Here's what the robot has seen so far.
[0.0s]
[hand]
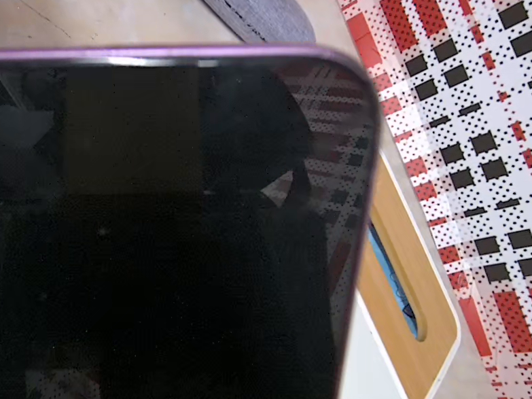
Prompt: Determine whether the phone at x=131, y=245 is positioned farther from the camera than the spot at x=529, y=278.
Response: No

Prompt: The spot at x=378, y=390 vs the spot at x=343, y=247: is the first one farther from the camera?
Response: Yes

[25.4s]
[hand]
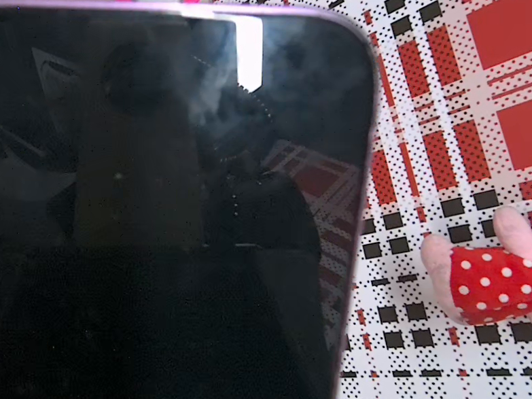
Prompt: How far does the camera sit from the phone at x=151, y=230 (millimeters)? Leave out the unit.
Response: 75

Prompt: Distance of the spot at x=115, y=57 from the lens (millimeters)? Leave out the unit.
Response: 68

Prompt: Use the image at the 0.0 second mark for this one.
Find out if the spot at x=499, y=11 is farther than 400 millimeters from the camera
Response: Yes

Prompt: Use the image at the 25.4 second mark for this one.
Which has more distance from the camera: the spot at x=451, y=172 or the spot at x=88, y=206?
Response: spot at x=451, y=172

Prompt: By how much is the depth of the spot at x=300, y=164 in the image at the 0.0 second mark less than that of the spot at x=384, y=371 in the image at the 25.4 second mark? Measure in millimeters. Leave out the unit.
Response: 582

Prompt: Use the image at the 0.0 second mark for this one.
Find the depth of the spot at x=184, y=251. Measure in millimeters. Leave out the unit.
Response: 76

